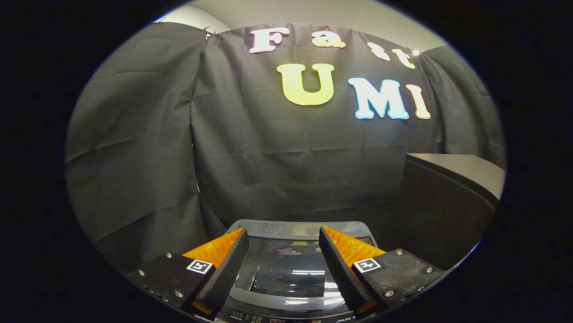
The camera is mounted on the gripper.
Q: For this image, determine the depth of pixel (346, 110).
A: Depth: 736 millimeters.
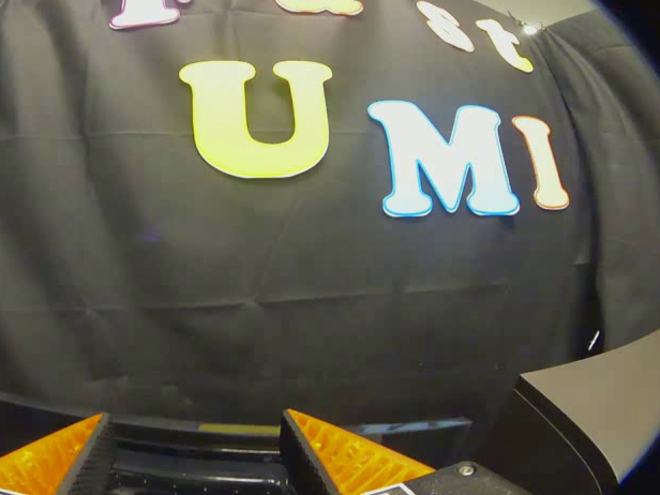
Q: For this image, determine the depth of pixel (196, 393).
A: Depth: 620 millimeters.
